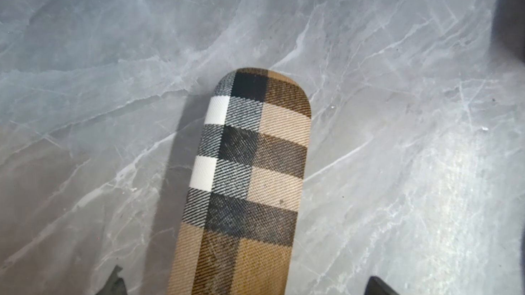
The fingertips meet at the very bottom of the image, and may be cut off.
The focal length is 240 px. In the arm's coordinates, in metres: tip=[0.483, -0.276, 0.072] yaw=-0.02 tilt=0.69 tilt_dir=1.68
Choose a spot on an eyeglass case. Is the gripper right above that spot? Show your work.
Eyeglass case: at (242, 218)
Spot straight below the gripper: (252, 277)
Error right in the image: about -0.004 m
Error up in the image: about 0.025 m
Image right, in the arm's axes = (cos(yaw), sin(yaw)) = (cos(-0.02), sin(-0.02)) = (1.000, -0.020)
Image up, in the arm's axes = (-sin(yaw), cos(yaw)) = (0.020, 1.000)
Move = error right * image right + error up * image up = -0.004 * (1.000, -0.020) + 0.025 * (0.020, 1.000) = (-0.004, 0.025) m
New position = tip + move = (0.483, -0.276) + (-0.004, 0.025) = (0.479, -0.251) m
Length of the move = sqrt((-0.004)^2 + 0.025^2) = 0.025 m
Lined up (within 0.02 m)? 0.025 >= 0.02, so no
